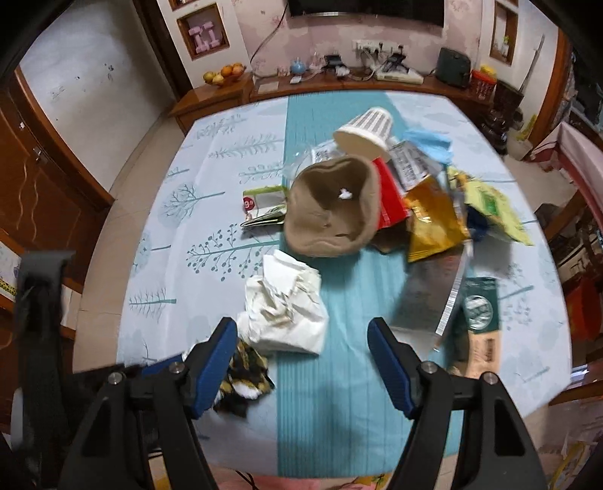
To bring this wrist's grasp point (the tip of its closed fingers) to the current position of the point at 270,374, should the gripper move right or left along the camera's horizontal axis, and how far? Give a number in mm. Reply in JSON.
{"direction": "left", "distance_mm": 32}

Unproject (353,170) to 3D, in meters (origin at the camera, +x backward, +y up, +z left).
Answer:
(-0.209, 0.086, -0.050)

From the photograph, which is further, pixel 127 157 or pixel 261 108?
pixel 127 157

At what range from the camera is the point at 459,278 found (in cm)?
15.5

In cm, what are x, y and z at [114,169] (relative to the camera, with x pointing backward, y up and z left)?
(-154.2, 87.6, 181.1)

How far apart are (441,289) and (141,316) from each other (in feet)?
1.118

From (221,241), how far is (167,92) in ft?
10.850

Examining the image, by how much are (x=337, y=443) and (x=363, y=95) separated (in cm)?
60.1

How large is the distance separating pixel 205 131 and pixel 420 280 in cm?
50.1

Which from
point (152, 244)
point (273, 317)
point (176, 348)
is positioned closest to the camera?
point (273, 317)

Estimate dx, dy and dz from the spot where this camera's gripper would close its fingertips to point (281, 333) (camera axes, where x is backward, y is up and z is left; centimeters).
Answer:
(-3.8, -1.9, 1.7)

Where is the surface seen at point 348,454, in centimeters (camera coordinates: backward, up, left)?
(-15.5, -18.2, -4.3)

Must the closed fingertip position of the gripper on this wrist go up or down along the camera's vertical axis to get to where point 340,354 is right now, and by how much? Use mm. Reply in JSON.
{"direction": "down", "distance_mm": 52}

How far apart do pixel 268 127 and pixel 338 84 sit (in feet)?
3.544

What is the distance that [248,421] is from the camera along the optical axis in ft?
0.595

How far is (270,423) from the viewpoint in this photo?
17.9 cm

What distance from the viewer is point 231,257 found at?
266mm

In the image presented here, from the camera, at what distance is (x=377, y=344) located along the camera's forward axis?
0.314 ft

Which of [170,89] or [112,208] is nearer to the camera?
[112,208]

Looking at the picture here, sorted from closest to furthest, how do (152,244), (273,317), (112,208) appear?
(273,317) < (152,244) < (112,208)

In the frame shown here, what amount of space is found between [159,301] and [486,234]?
16.13 inches

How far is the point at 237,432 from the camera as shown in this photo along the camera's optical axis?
17.6 centimetres

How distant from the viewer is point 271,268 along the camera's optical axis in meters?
0.177

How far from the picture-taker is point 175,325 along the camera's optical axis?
235mm

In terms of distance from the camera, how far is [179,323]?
0.236m

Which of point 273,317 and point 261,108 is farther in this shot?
point 261,108

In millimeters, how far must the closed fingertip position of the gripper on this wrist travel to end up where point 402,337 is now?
92
